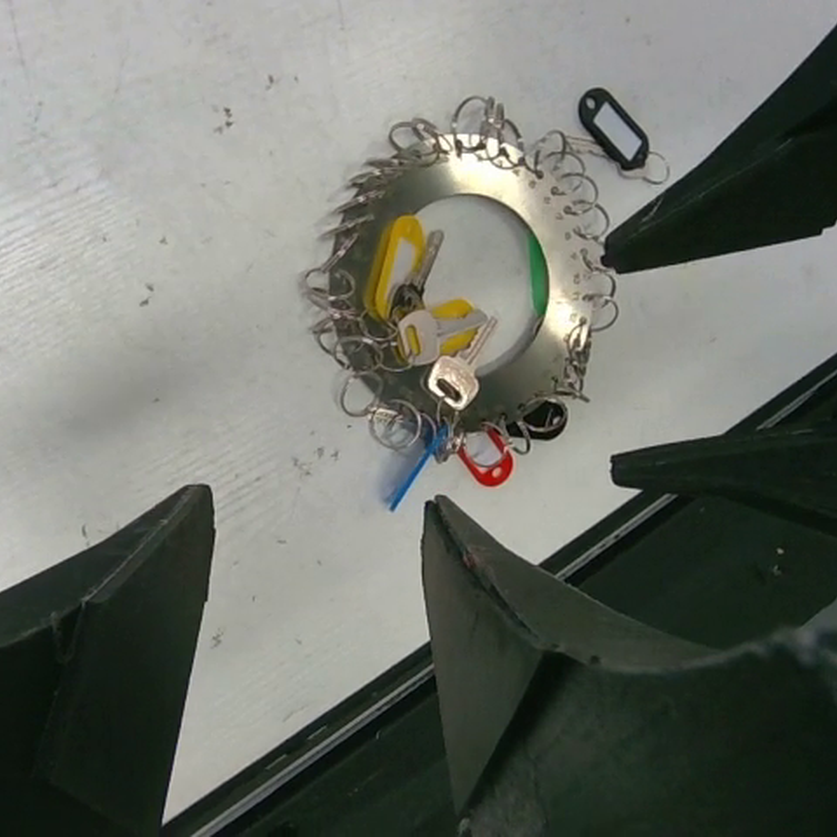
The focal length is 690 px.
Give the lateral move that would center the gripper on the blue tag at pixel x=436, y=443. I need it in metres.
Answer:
right: 0.050 m
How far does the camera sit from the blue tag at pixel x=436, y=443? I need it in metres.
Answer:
0.330 m
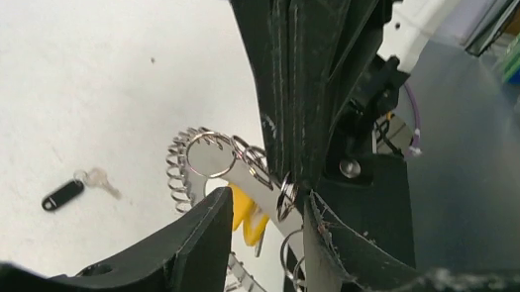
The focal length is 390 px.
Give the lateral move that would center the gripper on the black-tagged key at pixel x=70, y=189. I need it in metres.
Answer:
left: 0.242 m
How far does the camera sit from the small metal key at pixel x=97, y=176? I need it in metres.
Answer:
0.473 m
